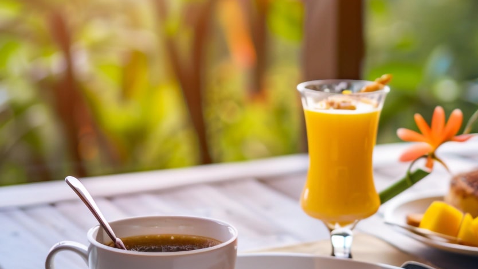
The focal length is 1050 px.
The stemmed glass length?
144 mm
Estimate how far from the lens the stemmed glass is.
857 mm
